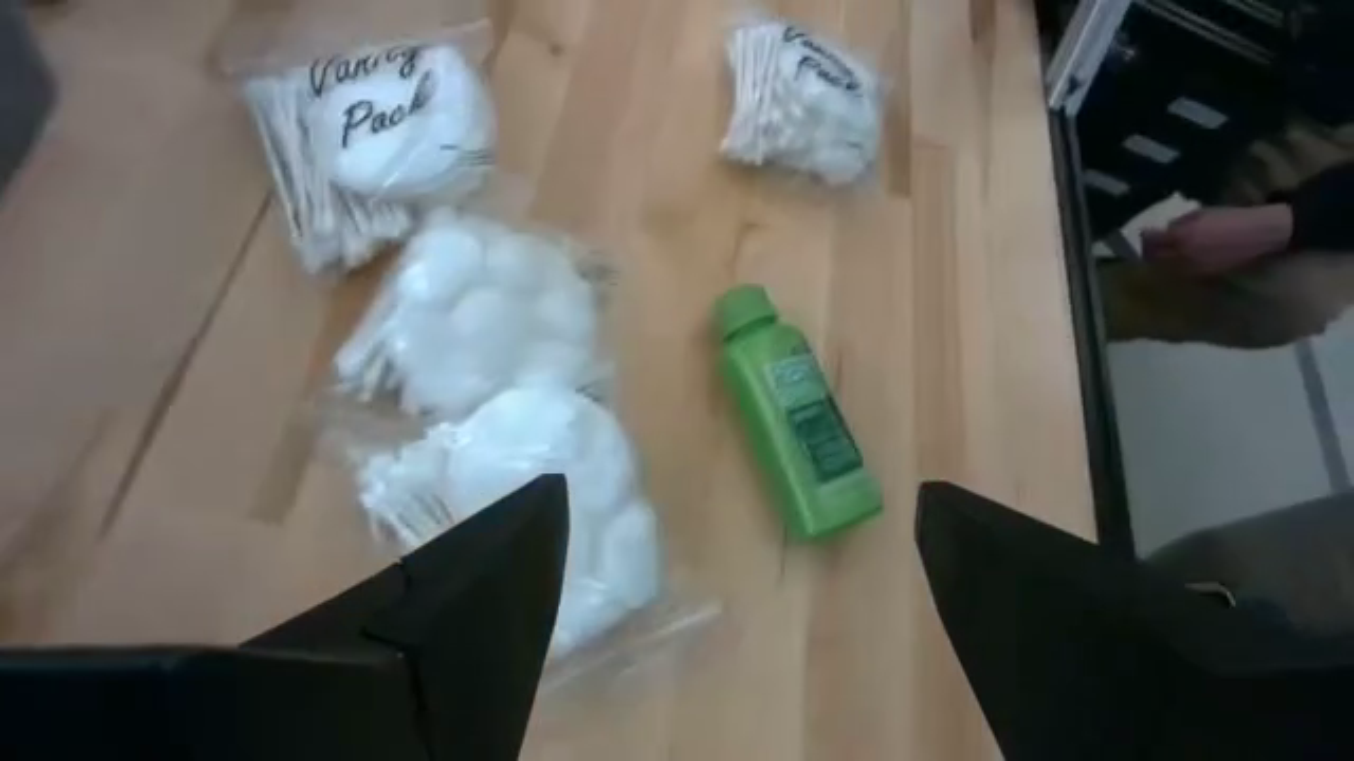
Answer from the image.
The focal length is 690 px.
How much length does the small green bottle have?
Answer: Around 0.098m long.
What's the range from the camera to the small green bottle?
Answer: Approximately 0.241m.
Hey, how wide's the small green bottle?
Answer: Approximately 0.033m.
